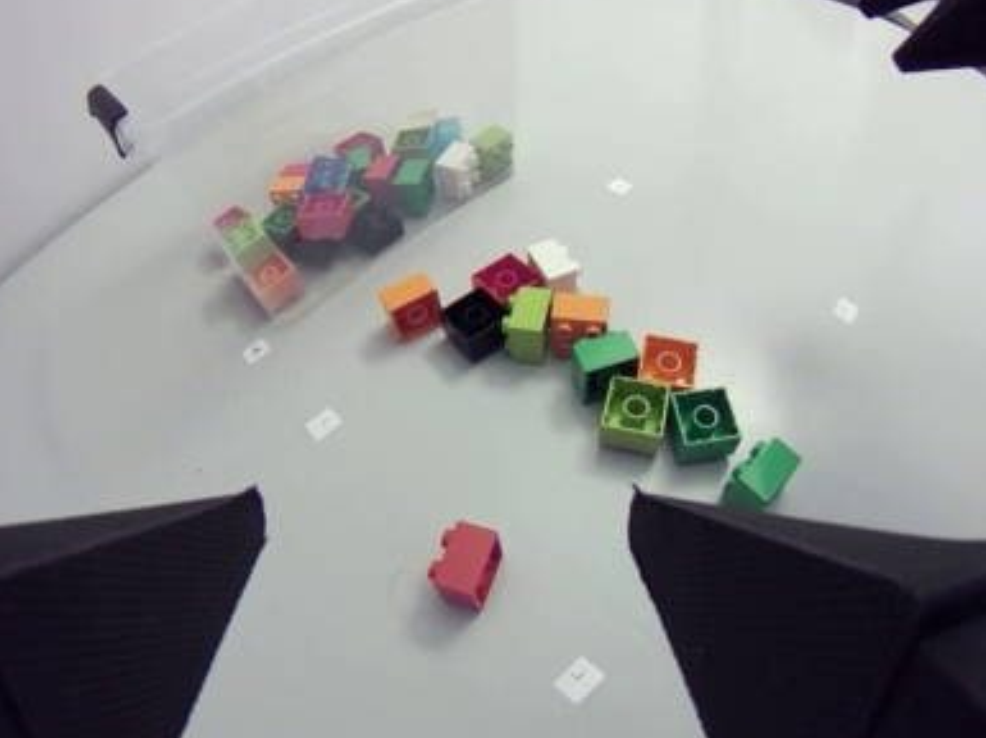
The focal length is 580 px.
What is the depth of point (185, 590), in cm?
7.3
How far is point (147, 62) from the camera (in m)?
0.347
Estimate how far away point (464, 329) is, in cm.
34.1
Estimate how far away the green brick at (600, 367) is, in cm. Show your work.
Real span: about 3.6 cm
Opposite edges: (571, 376), (637, 356)
Apparent span = sqrt((637 - 571)^2 + (376 - 356)^2) = 69 px
Depth = focal length * real span / apparent span = 580 * 3.6 / 69 = 30.3 cm
